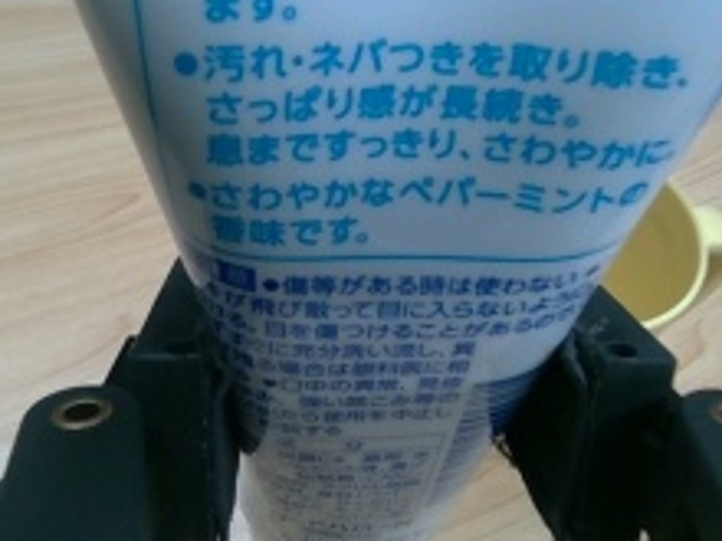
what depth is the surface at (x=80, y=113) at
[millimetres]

about 333 mm

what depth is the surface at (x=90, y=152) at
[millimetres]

about 319 mm

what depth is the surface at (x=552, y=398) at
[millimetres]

about 86 mm

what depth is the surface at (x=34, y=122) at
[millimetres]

about 323 mm

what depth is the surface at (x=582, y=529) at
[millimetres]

about 83 mm

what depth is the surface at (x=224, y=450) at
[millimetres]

about 82 mm

